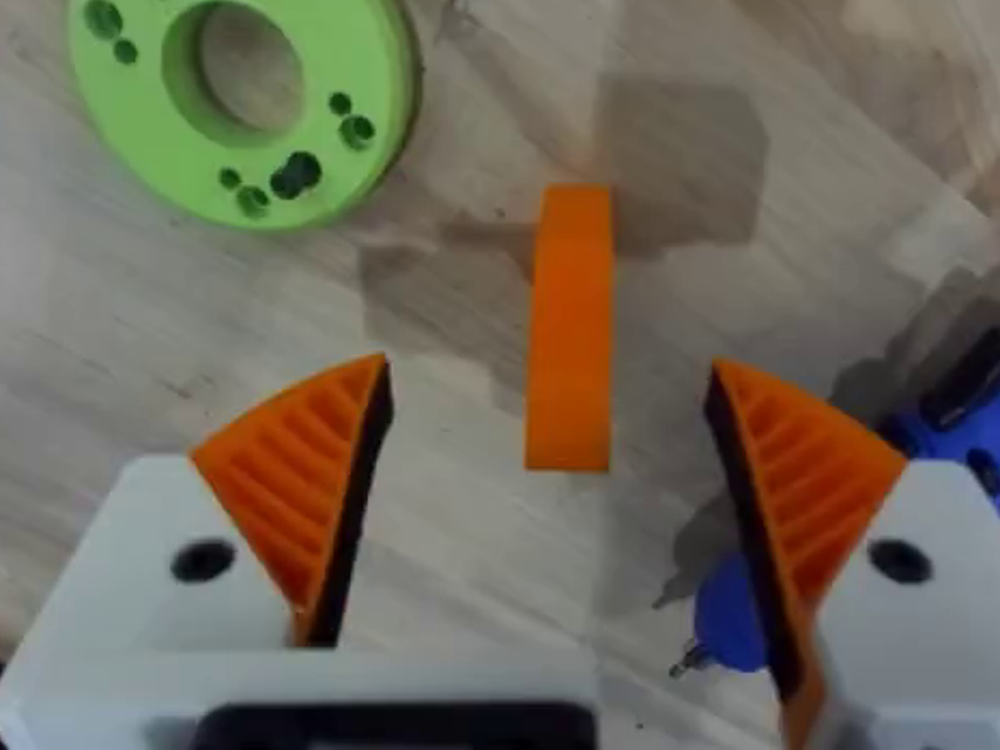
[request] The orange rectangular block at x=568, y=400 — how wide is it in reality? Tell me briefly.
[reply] That'd be about 0.019 m.
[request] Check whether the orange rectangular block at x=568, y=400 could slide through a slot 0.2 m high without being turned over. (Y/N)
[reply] Y.
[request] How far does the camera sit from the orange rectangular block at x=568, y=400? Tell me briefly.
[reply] Maybe 0.177 m.
